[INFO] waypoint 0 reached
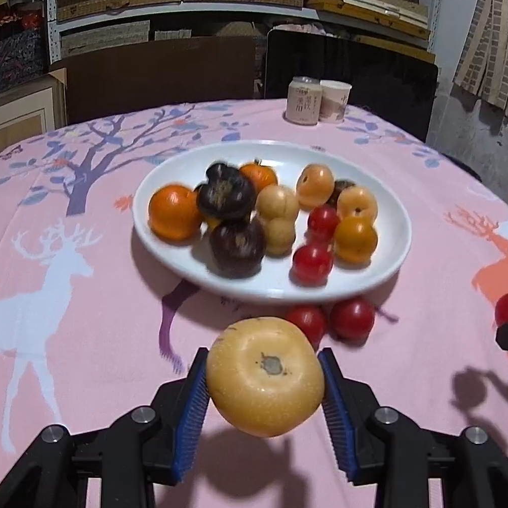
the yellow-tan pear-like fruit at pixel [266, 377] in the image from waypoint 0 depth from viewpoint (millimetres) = 98
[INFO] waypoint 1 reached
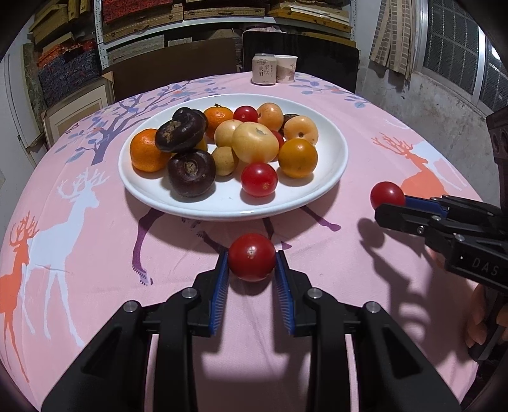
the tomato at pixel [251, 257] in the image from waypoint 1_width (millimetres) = 28
